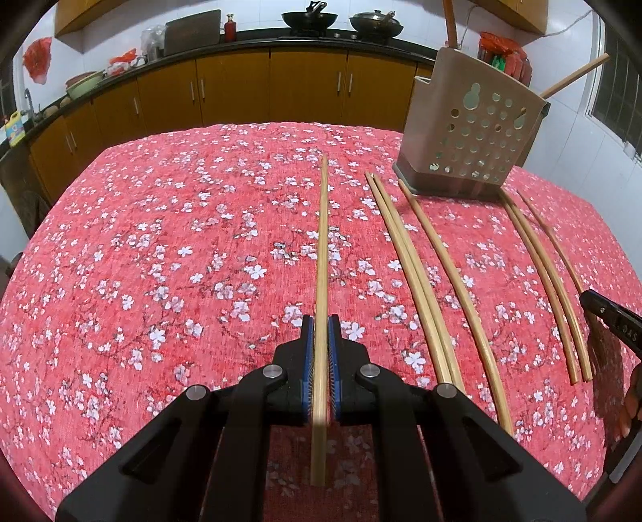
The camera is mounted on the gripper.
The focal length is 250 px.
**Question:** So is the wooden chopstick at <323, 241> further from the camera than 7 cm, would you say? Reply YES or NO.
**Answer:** YES

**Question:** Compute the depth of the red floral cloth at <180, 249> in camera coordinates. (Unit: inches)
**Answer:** It's about 6.2 in away.

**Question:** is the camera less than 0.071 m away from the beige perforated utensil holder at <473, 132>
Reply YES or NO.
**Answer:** NO

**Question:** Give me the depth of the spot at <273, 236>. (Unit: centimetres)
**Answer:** Somewhere near 17.0 cm.

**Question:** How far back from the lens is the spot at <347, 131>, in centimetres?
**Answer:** Depth: 30.1 cm.

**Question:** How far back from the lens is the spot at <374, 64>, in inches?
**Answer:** It's 37.0 in away.

